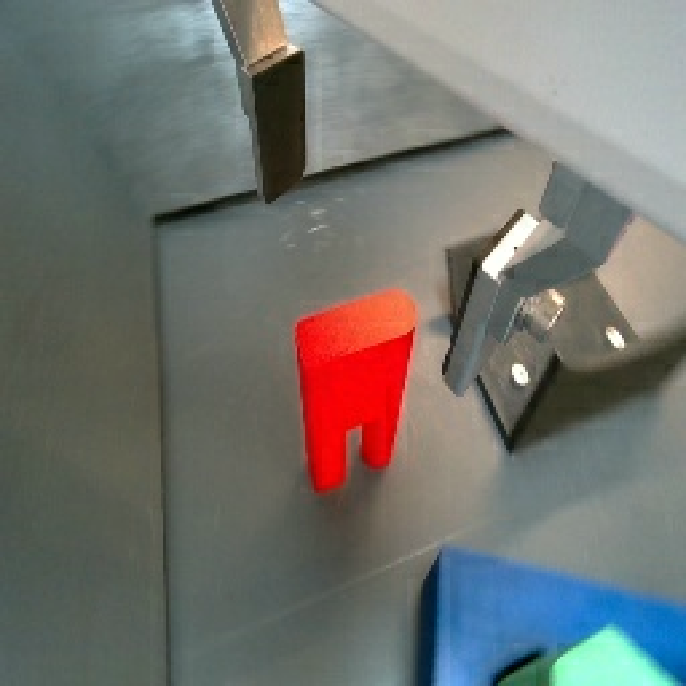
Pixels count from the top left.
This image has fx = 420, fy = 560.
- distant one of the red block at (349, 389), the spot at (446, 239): the spot at (446, 239)
